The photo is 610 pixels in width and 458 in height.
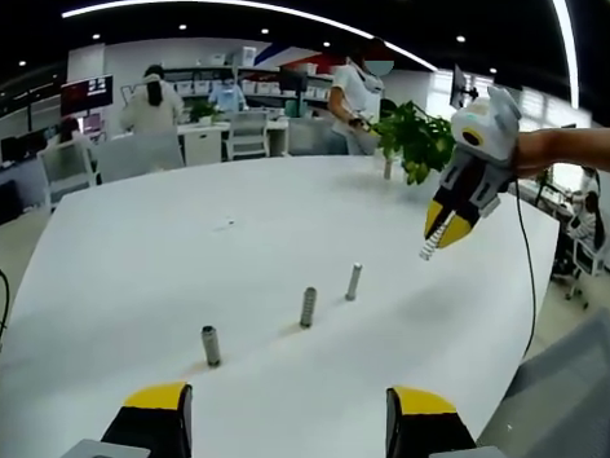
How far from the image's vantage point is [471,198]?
277 millimetres

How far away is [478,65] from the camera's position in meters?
4.118

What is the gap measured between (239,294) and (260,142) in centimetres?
299.4

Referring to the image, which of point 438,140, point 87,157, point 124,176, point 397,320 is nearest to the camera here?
point 397,320

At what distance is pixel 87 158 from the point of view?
173.8 centimetres

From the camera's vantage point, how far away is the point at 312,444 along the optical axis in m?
0.192

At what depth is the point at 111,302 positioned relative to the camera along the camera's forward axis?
1.064ft

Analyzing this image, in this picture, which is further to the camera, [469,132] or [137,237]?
[137,237]

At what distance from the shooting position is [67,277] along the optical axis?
1.163 ft

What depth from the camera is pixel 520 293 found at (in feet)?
1.469

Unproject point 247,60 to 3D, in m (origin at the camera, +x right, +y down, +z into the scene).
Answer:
(-1.179, -3.710, 5.031)

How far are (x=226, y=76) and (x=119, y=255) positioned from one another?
18.746 ft

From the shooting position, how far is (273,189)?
83.3 centimetres

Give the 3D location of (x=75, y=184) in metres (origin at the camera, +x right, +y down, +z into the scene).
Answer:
(-1.982, -0.475, 1.747)

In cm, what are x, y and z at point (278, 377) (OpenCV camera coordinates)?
(-2.8, 15.8, 26.1)

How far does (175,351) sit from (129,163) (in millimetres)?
1125

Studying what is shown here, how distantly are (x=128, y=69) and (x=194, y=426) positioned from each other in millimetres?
6153

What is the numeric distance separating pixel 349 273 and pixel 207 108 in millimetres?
3556

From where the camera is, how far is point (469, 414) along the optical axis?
0.215 meters

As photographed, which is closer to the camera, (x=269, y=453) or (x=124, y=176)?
(x=269, y=453)

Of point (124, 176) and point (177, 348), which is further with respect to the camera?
point (124, 176)

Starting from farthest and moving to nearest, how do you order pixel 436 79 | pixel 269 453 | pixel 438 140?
pixel 436 79, pixel 438 140, pixel 269 453

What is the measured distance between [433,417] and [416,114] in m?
0.966
